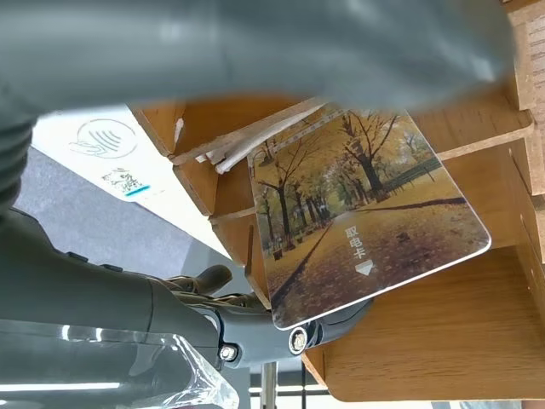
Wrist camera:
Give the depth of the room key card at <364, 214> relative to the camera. 9.2 centimetres.
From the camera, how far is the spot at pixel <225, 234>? 13.0 centimetres.
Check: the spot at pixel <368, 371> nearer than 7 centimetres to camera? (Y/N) N.
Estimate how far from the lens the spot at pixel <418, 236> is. 8.2 centimetres.
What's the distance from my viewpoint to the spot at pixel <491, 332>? 15.0 centimetres.
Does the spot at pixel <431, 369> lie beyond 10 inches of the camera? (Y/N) N.
